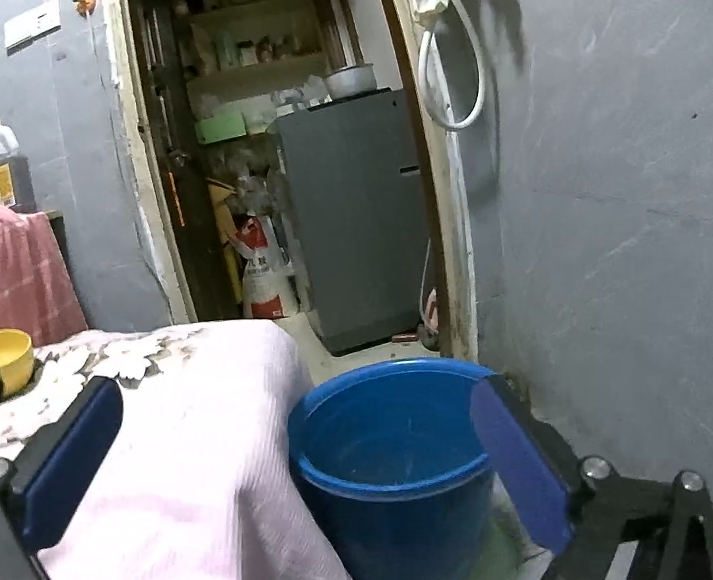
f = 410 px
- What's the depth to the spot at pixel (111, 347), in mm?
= 478
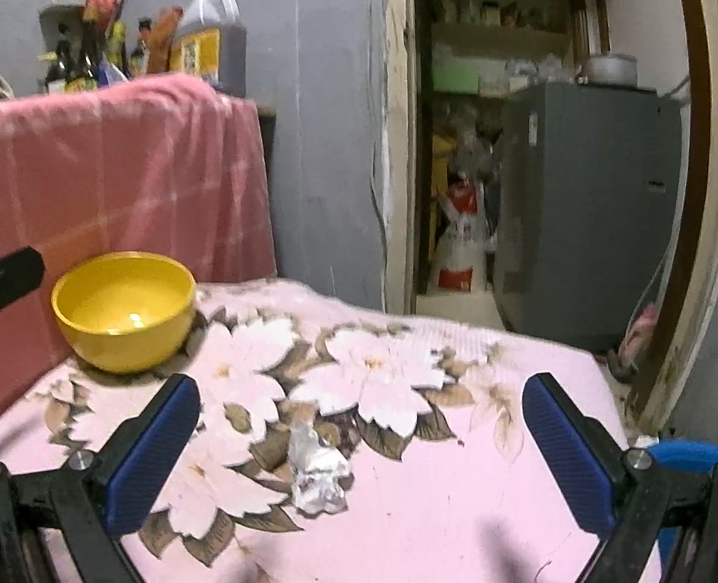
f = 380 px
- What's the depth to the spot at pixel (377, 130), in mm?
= 624
